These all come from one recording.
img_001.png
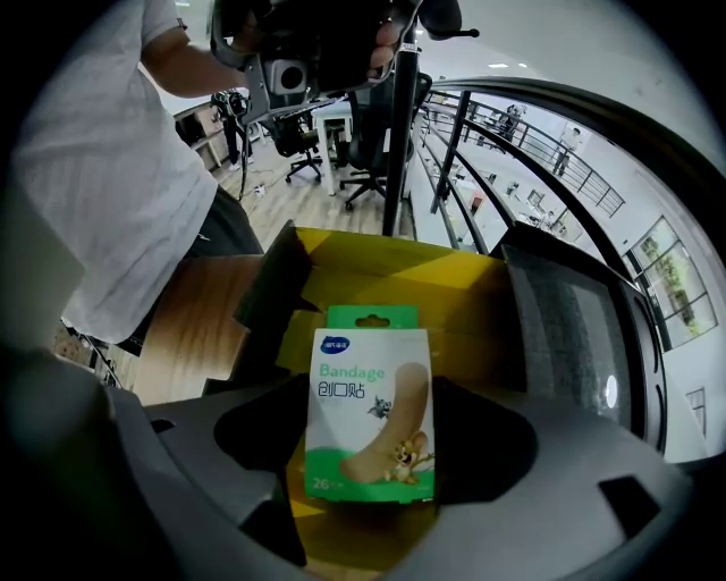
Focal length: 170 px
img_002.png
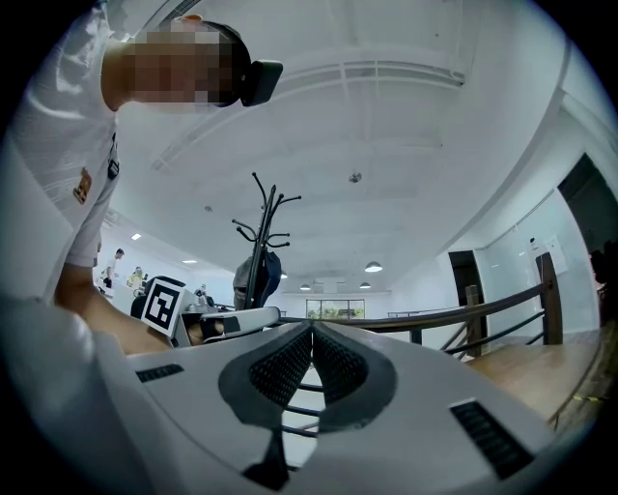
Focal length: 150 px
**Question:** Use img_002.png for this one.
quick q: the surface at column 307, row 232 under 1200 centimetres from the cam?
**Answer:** Yes

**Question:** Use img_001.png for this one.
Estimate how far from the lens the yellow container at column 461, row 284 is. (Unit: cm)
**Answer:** Approx. 13.2 centimetres

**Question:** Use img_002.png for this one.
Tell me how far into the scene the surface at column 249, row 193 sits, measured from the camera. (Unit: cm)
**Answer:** Approx. 340.9 centimetres

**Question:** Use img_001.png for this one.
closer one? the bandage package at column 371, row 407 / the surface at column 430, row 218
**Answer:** The bandage package at column 371, row 407

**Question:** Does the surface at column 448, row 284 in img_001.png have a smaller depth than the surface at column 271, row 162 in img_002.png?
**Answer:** Yes

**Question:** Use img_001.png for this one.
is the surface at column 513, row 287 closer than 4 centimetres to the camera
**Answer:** No

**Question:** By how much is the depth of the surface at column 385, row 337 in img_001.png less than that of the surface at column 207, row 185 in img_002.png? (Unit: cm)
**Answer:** 287.6 centimetres

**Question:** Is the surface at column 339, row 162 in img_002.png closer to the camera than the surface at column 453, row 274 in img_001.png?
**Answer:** No

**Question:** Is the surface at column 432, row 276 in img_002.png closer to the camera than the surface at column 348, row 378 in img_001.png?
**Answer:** No

